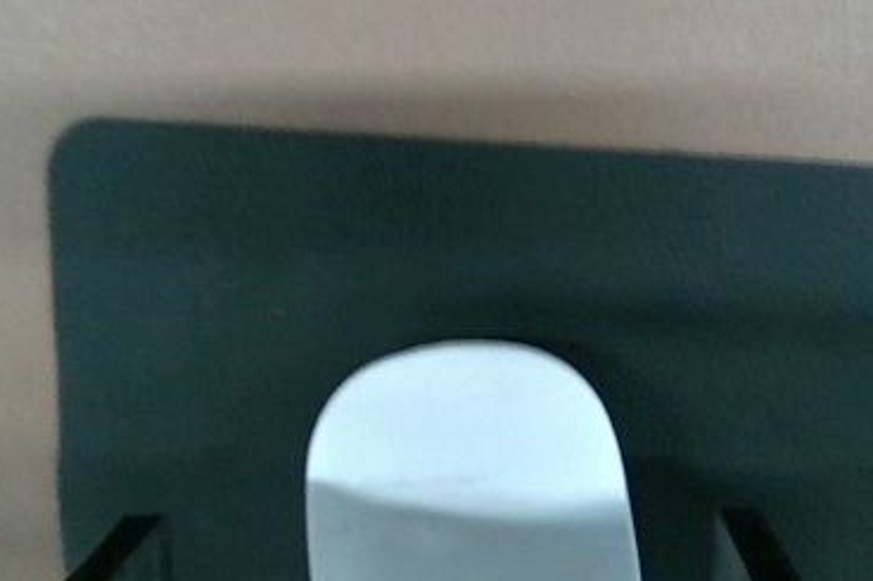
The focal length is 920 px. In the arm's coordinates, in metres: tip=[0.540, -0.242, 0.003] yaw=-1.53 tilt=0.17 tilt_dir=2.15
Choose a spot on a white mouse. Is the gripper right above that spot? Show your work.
White mouse: at (478, 553)
Where the gripper would land: (447, 528)
Offset right in the image ~ 0.007 m
Offset up in the image ~ 0.000 m
Image right, in the arm's axes = (cos(yaw), sin(yaw)) = (cos(-1.53), sin(-1.53)) = (0.041, -0.999)
Image up, in the arm's axes = (-sin(yaw), cos(yaw)) = (0.999, 0.041)
Move = offset right * image right + offset up * image up = 0.007 * (0.041, -0.999) + 0.000 * (0.999, 0.041) = (0.000, -0.007) m
New position = tip + move = (0.540, -0.242) + (0.000, -0.007) = (0.540, -0.249) m
Distance to move = sqrt(0.000**2 + (-0.007)**2) = 0.007 m
Lined up (within 0.02 m)? 0.007 < 0.02, so yes
